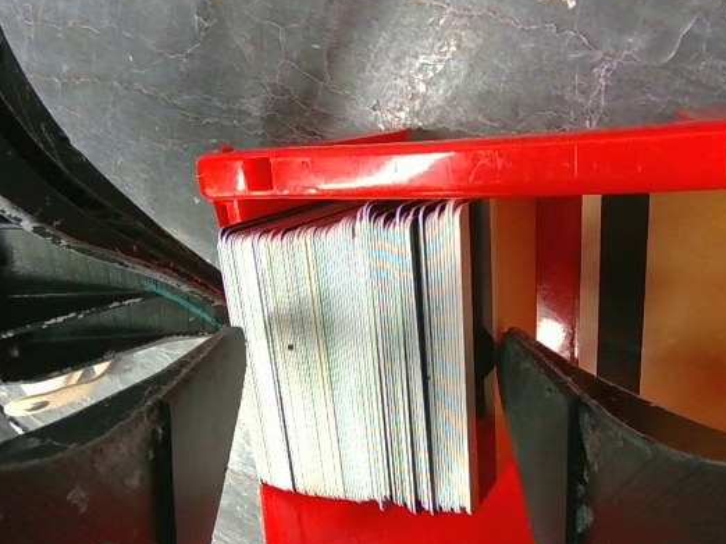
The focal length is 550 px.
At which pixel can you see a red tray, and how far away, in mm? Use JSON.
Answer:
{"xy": [490, 169], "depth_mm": 98}

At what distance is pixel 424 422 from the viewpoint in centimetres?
14.4

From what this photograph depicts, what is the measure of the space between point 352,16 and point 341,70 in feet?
0.06

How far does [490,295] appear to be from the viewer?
138mm

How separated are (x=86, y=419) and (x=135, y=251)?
0.301 feet

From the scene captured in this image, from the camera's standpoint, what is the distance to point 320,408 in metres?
0.16

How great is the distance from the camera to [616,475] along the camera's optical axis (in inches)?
2.99

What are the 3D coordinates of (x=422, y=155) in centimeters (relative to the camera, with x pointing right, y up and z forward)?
(1.1, 2.2, 10.3)

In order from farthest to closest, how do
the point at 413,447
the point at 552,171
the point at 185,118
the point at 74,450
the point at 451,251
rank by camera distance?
the point at 185,118 > the point at 413,447 > the point at 451,251 > the point at 552,171 > the point at 74,450

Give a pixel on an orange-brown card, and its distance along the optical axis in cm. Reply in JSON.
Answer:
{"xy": [712, 301], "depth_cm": 15.6}

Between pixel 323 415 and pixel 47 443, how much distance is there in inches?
3.58

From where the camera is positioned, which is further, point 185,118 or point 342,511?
point 185,118

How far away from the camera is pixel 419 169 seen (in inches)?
4.10

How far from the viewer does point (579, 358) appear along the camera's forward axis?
0.584 ft

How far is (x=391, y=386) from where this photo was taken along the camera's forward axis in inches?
5.71

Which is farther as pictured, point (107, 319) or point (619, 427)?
point (107, 319)

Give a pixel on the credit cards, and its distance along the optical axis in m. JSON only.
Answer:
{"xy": [349, 356], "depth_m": 0.148}

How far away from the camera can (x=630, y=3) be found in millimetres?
144

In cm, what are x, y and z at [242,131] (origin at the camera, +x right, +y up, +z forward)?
(-4.6, 5.4, 21.0)
